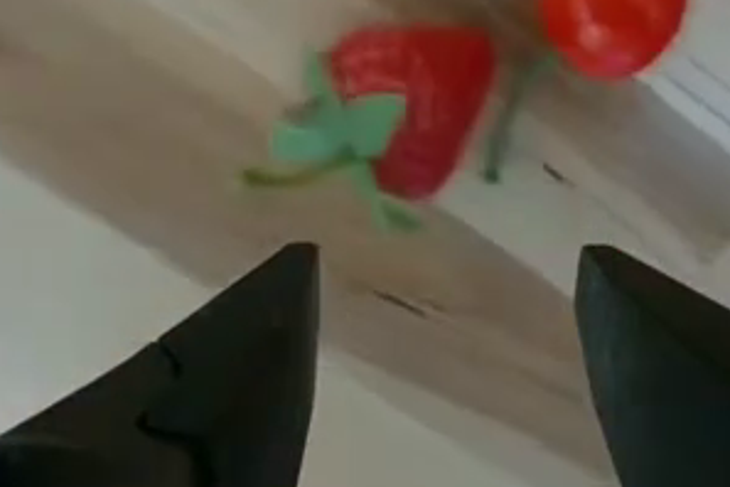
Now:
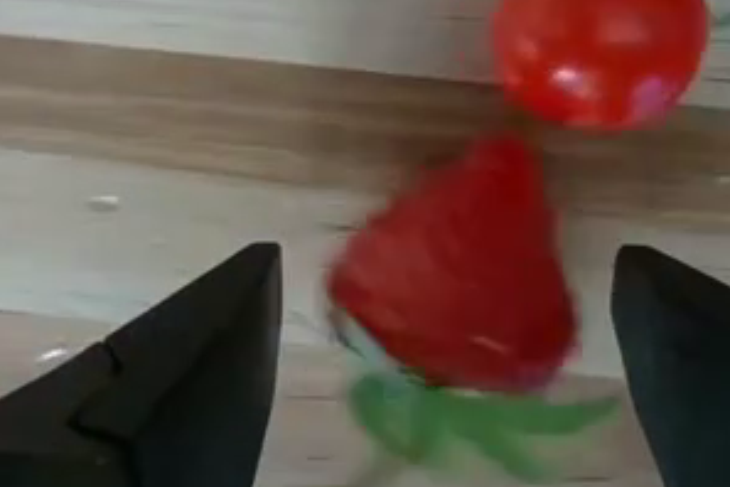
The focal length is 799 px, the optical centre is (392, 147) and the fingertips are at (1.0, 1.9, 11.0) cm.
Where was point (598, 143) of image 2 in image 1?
[573, 74]
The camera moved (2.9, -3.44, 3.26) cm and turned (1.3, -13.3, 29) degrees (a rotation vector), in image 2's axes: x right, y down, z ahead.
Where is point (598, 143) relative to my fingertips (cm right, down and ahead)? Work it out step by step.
Same point in image 1: (573, 74)
Lens distortion: small
Without the rotation = (573, 74) rotated by (-1.3, 13.3, -29) degrees = (713, -46)
Shift in y = -46 − 143 = -189 px
Pixels from centre = -46 − 147 = -193 px
Depth = (focal length × move down − pixels from centre × move ahead) ÷ shift = (799 × (-3.44) − (-193) × 3.26) ÷ (-189) = (-2748.56 − (-629.18)) ÷ (-189) = -2119.38 ÷ (-189) = 11.2 cm
Right of the camera = (x − centre x) × depth ÷ focal length = (598 − 392) × 11.2 ÷ 799 = 2.9 cm
Down from the camera = (y − centre y) × depth ÷ focal length = (143 − 147) × 11.2 ÷ 799 = -0.1 cm
Offset = (right, down, depth) − fingertips = (2.9, -0.1, 11.2) − (1.0, 1.9, 11.0) = (1.9, -2.0, 0.2) cm
Would closing now pinch that exact spot? maybe
